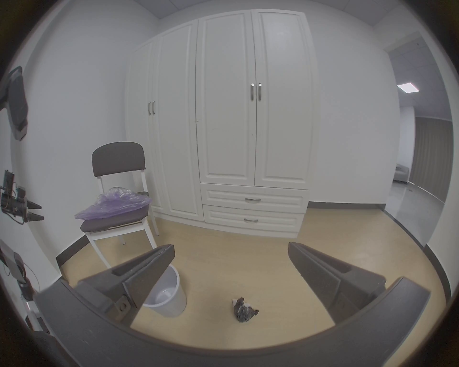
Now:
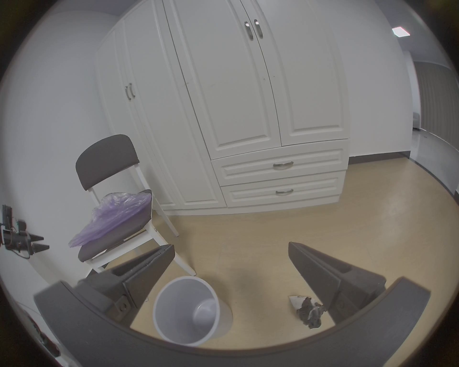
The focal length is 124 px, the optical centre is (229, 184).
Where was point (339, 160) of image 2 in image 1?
[299, 205]
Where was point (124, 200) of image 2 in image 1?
[129, 196]
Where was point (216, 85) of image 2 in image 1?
[217, 130]
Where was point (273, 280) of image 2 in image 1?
[224, 284]
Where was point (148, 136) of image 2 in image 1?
[156, 149]
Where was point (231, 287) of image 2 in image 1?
[191, 282]
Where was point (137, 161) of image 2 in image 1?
[144, 168]
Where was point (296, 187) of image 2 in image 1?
[261, 218]
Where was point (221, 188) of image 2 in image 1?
[203, 206]
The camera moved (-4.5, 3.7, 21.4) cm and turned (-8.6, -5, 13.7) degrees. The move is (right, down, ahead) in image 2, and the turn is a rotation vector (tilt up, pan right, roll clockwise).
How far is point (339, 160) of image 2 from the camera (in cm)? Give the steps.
Same point in image 1: (299, 205)
Lens distortion: too large to triangulate
Estimated depth: about 54.4 cm
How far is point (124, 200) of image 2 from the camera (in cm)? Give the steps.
Same point in image 1: (129, 196)
Lens distortion: too large to triangulate
Estimated depth: about 46.9 cm
